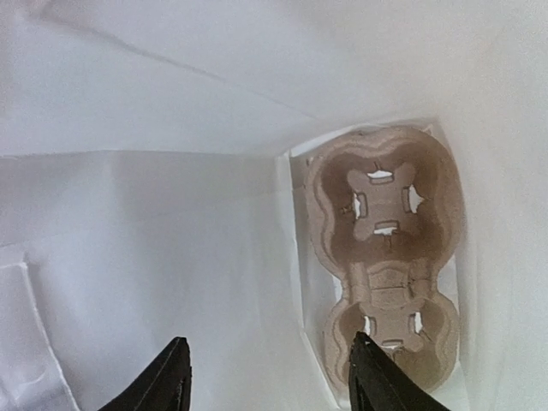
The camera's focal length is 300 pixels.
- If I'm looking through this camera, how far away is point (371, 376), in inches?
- roughly 2.8 inches
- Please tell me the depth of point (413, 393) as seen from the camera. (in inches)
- roughly 2.2 inches
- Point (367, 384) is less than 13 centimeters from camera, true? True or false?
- true
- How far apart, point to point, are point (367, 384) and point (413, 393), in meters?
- roughly 0.021 meters
